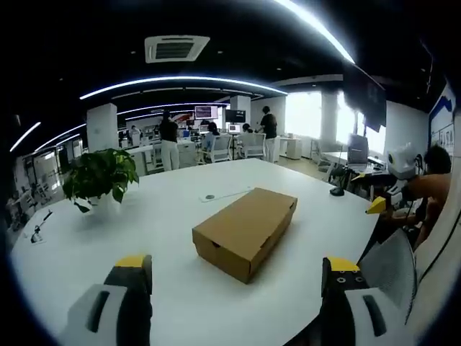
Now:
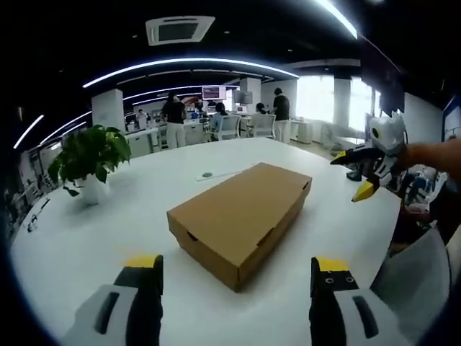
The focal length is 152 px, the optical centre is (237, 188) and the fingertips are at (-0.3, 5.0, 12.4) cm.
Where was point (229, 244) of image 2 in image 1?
[242, 248]
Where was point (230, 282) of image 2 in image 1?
[241, 276]
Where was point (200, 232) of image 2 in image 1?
[221, 241]
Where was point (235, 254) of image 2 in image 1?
[246, 253]
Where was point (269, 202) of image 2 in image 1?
[265, 219]
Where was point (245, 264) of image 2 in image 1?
[253, 260]
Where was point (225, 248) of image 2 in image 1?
[240, 250]
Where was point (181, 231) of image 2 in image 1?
[204, 242]
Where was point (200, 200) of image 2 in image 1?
[216, 220]
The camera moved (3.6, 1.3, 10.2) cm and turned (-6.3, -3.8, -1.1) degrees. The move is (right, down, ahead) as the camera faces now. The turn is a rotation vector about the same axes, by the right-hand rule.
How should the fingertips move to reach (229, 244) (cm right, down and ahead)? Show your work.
In image 1: (242, 248)
Lens distortion: small
With the camera's turn undone = (242, 248) rotated by (6.3, 3.8, 1.1) degrees = (251, 230)
Shift in x = 251 − 229 = 22 px
Pixels from centre = 251 − 237 = 14 px
Depth = (focal length × move right − pixels from centre × move ahead) ÷ shift = (152 × 3.6 − 14 × 10.2) ÷ 22 = (547.2 − 142.8) ÷ 22 = 404.4 ÷ 22 = 18.4 cm
Right of the camera ≈ -1.0 cm
Down from the camera ≈ 7.2 cm
From the fingertips = (right, down, depth) − fingertips = (-1.0, 7.2, 18.4) − (-0.3, 5.0, 12.4) = (-0.7, 2.2, 6.0) cm
Between the fingers? no
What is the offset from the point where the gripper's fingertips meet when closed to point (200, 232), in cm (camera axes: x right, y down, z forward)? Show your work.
In image 1: (221, 241)
Lens distortion: small
With the camera's turn undone = (221, 241) rotated by (6.3, 3.8, 1.1) degrees = (231, 222)
Shift in x = 231 − 200 = 31 px
Pixels from centre = 231 − 237 = -6 px
Depth = (focal length × move right − pixels from centre × move ahead) ÷ shift = (152 × 3.6 − (-6) × 10.2) ÷ 31 = (547.2 − (-61.2)) ÷ 31 = 608.4 ÷ 31 = 19.6 cm
Right of the camera ≈ -5.0 cm
Down from the camera ≈ 6.0 cm
From the fingertips = (right, down, depth) − fingertips = (-5.0, 6.0, 19.6) − (-0.3, 5.0, 12.4) = (-4.7, 1.0, 7.2) cm
Between the fingers? no
